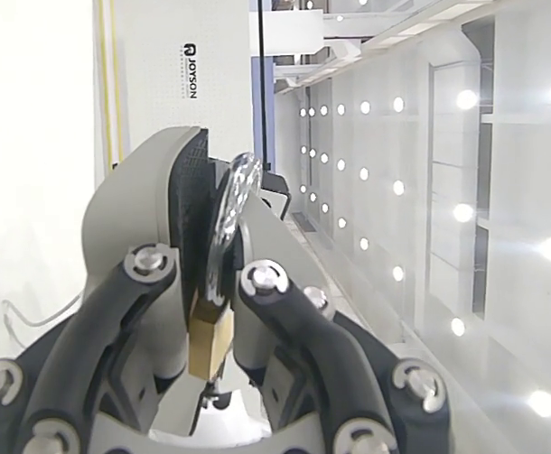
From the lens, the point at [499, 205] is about 4.97 m away.
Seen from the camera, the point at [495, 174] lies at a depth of 4.95 m.
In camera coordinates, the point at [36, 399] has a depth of 0.07 m.
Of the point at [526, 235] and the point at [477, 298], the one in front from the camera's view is the point at [526, 235].
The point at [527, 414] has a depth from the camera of 4.94 m.
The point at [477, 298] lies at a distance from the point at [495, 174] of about 1.50 m.
